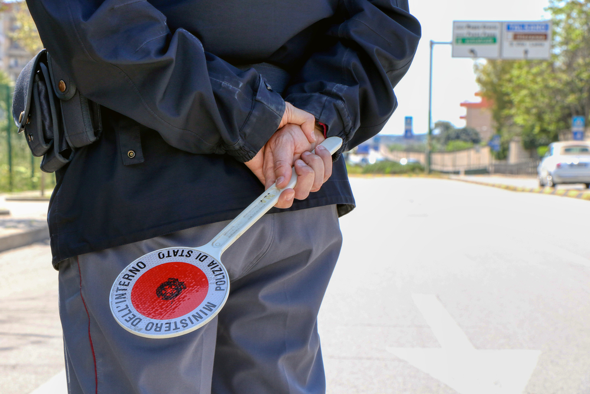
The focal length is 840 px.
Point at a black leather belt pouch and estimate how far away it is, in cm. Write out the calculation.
Pixel: (52, 113)
Opposite edges: (32, 58), (70, 159)
Span in pixels = sqrt((70 - 32)^2 + (159 - 58)^2) = 108 px
True span ≈ 14.7 cm
Depth = focal length * true span / span in pixels = 840 * 14.7 / 108 = 114.3 cm
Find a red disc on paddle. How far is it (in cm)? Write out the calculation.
Pixel: (169, 290)
Opposite edges: (131, 301), (207, 279)
Span in pixels = sqrt((207 - 131)^2 + (301 - 279)^2) = 79 px
True span ≈ 9.9 cm
Depth = focal length * true span / span in pixels = 840 * 9.9 / 79 = 105.3 cm
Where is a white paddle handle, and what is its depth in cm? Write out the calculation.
Pixel: (258, 209)
Opposite edges: (209, 251), (339, 137)
Span in pixels = sqrt((339 - 209)^2 + (251 - 137)^2) = 173 px
True span ≈ 22.3 cm
Depth = focal length * true span / span in pixels = 840 * 22.3 / 173 = 108.3 cm
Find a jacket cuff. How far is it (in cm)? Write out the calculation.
Pixel: (259, 122)
Opposite edges: (241, 161), (273, 91)
Span in pixels = sqrt((273 - 241)^2 + (161 - 91)^2) = 77 px
True span ≈ 10.2 cm
Depth = focal length * true span / span in pixels = 840 * 10.2 / 77 = 111.3 cm
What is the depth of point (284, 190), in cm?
109.4
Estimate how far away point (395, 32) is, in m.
1.254
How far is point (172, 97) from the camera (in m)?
1.067
